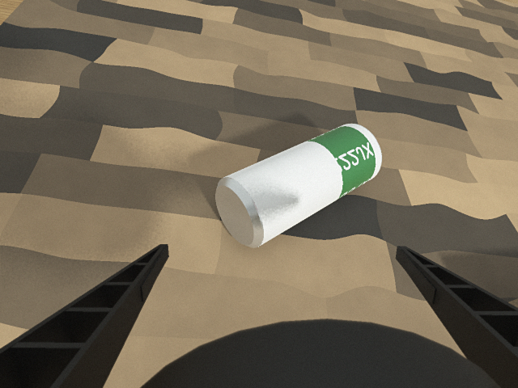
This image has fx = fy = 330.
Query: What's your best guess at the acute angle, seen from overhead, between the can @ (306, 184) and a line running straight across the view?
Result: 37 deg.
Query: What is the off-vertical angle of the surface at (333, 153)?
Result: 83 deg.
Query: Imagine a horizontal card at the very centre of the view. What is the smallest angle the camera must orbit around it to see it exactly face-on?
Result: 38 deg.
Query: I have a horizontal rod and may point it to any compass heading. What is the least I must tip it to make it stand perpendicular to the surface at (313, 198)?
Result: 32 deg.
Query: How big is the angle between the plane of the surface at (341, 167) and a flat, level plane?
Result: 34 deg.
